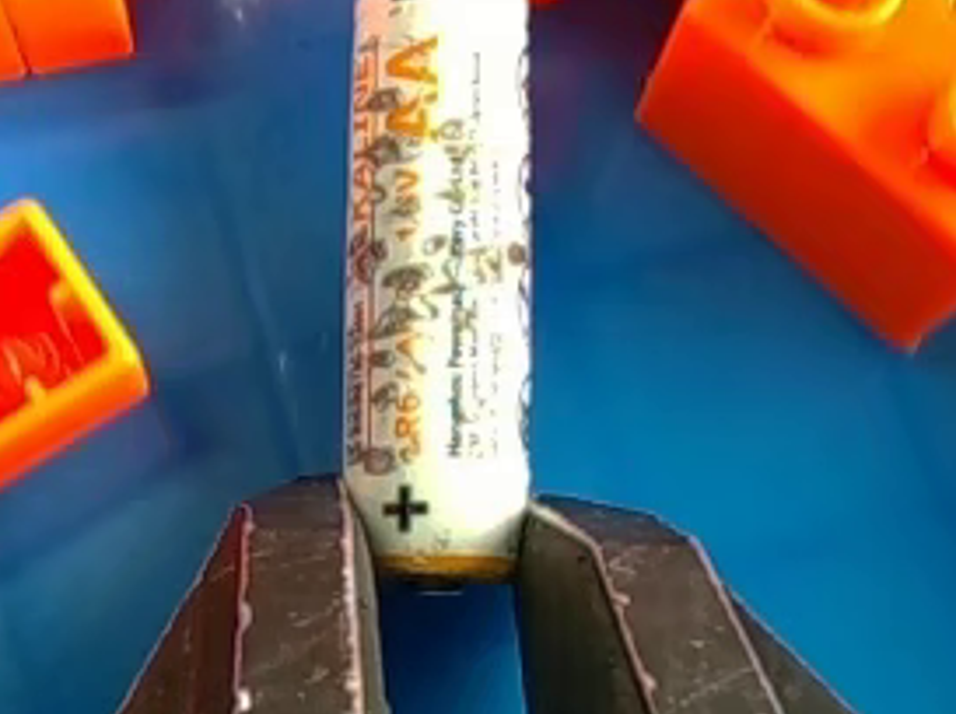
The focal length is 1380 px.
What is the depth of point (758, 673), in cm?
7.7
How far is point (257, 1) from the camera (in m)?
0.125
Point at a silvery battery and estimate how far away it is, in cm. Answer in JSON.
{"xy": [432, 257], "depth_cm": 10.8}
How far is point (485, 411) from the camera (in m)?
0.106
